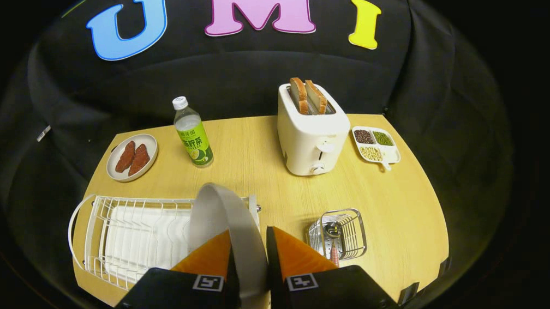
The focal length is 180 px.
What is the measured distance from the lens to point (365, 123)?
0.598 meters

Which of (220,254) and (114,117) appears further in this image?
(114,117)

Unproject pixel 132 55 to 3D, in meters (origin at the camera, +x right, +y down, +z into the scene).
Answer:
(-0.420, -0.362, 0.327)

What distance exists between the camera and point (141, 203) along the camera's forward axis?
32.3 centimetres

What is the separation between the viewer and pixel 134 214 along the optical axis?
0.298 meters

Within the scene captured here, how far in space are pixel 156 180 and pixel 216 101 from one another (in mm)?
360

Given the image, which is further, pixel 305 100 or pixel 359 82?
pixel 359 82

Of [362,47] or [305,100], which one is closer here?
[305,100]

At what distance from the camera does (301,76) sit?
22.46 inches

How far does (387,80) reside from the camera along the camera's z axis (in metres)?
0.660

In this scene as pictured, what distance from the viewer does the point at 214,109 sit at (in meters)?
0.591

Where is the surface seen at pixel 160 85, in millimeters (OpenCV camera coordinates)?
(-363, -263, 454)

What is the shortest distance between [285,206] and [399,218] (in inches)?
11.82

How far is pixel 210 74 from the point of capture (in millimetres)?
483

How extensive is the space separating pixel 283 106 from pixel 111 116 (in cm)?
65.4

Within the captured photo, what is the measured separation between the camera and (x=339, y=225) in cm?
30.5

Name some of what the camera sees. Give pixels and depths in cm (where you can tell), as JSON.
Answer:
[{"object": "grey plate", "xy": [246, 241]}, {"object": "white toaster", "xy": [312, 130], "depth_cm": 31.0}, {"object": "green label", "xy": [193, 133], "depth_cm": 33.0}, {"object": "white wire dish rack", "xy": [120, 234]}, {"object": "wooden table", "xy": [393, 201], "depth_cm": 37.5}, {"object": "small metal basket", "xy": [338, 234], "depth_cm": 29.9}]

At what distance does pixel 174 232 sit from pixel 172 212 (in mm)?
53
